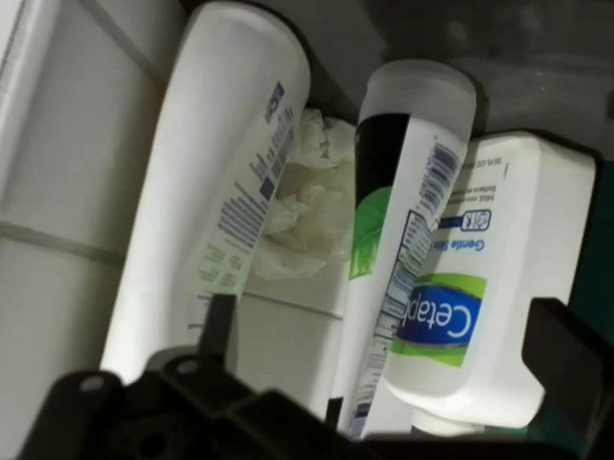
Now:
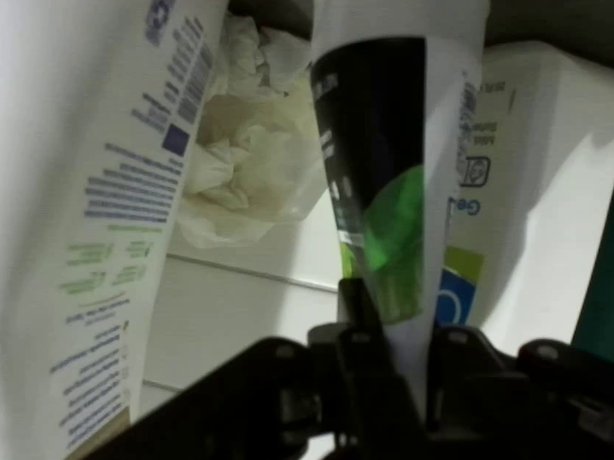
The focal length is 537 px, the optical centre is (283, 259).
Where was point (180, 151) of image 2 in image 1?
[268, 197]
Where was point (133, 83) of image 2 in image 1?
[254, 144]
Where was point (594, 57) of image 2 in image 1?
[566, 144]
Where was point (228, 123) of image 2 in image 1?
[296, 184]
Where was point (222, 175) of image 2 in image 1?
[289, 222]
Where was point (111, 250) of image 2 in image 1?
[223, 257]
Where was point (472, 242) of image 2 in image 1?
[478, 270]
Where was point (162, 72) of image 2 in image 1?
[268, 140]
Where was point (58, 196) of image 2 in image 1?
[208, 210]
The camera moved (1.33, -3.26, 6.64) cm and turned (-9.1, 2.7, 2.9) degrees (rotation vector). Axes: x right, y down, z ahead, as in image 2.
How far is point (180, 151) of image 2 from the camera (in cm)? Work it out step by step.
In image 1: (268, 197)
Lens distortion: small
With the camera's turn undone = (268, 197) rotated by (9.1, -2.7, -2.9) degrees = (236, 109)
Shift in x = 236 - 180 = 56 px
Pixels from centre = 236 - 283 = -47 px
Depth = (focal length × move right - pixels from centre × move ahead) / shift = (537 × 1.33 - (-47) × 6.64) / 56 = (714.21 - (-312.08)) / 56 = 1026.29 / 56 = 18.3 cm
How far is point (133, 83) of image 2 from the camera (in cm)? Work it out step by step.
In image 1: (254, 144)
Lens distortion: small
With the camera's turn undone = (254, 144) rotated by (9.1, -2.7, -2.9) degrees = (218, 53)
Shift in x = 218 - 133 = 85 px
Pixels from centre = 218 - 283 = -65 px
Depth = (focal length × move right - pixels from centre × move ahead) / shift = (537 × 1.33 - (-65) × 6.64) / 85 = (714.21 - (-431.6)) / 85 = 1145.81 / 85 = 13.5 cm
